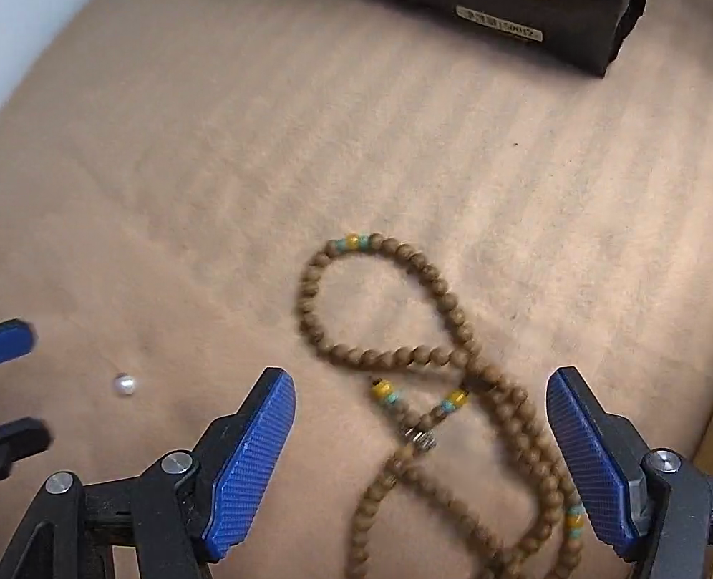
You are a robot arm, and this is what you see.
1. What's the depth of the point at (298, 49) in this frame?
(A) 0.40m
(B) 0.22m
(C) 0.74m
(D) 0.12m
(B) 0.22m
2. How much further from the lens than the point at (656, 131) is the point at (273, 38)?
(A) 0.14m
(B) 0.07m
(B) 0.07m
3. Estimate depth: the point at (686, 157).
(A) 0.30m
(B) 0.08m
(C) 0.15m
(C) 0.15m
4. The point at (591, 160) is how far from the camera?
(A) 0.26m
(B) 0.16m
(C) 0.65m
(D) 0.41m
(B) 0.16m
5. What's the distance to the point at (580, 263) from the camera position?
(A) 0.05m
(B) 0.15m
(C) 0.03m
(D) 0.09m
(B) 0.15m
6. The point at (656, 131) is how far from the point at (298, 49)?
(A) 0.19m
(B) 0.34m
(A) 0.19m
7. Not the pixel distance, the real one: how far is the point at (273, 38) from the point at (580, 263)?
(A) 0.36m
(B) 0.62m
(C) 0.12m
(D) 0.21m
(D) 0.21m
